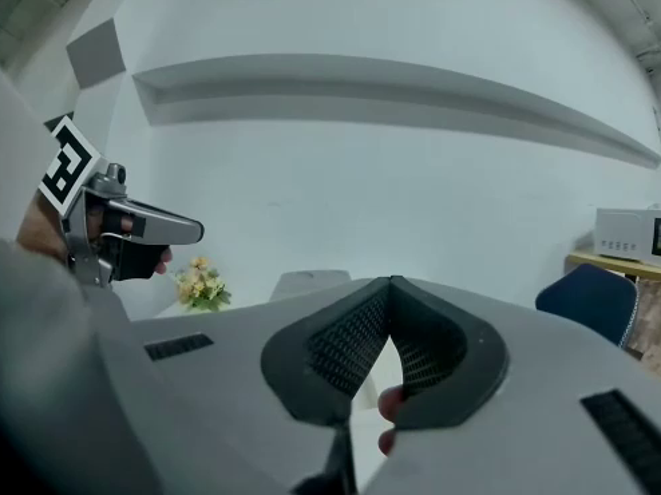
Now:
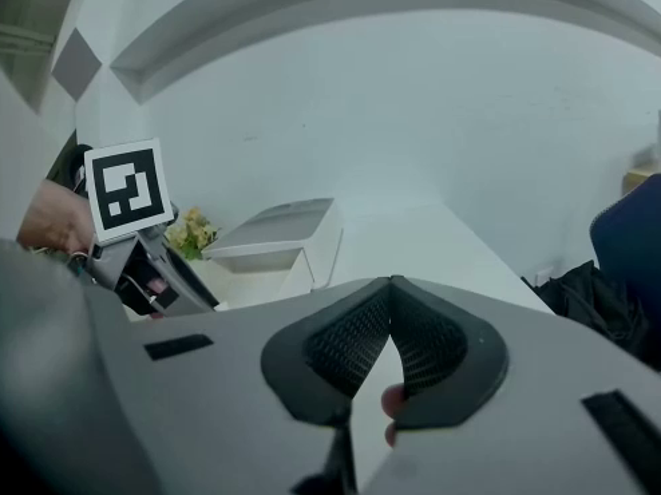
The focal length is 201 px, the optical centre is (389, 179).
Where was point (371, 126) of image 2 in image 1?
[382, 215]
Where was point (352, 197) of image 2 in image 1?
[357, 269]
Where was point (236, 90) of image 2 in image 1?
[267, 156]
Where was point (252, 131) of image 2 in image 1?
[276, 198]
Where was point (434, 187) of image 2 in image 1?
[422, 267]
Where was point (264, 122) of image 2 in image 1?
[290, 193]
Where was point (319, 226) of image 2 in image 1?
hidden
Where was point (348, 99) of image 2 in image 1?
[367, 191]
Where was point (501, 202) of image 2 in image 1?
[469, 279]
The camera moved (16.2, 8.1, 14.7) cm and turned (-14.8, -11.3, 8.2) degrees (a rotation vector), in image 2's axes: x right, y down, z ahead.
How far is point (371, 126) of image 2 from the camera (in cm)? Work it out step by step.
Match in image 1: (382, 215)
Lens distortion: small
Without the rotation = (382, 215) rotated by (14.8, 11.3, -8.2) degrees = (423, 161)
Shift in x = 423 - 371 = 52 px
Pixels from centre = 423 - 389 = 34 px
Depth = (focal length · move right - pixels from centre · move ahead) / shift = (201 · 16.2 - 34 · 14.7) / 52 = (3256.2 - 499.8) / 52 = 2756.4 / 52 = 53.0 cm
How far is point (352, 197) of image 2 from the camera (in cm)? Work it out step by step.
Match in image 1: (357, 269)
Lens distortion: small
Without the rotation = (357, 269) rotated by (14.8, 11.3, -8.2) degrees = (406, 212)
Shift in x = 406 - 352 = 54 px
Pixels from centre = 406 - 389 = 17 px
Depth = (focal length · move right - pixels from centre · move ahead) / shift = (201 · 16.2 - 17 · 14.7) / 54 = (3256.2 - 249.9) / 54 = 3006.3 / 54 = 55.7 cm
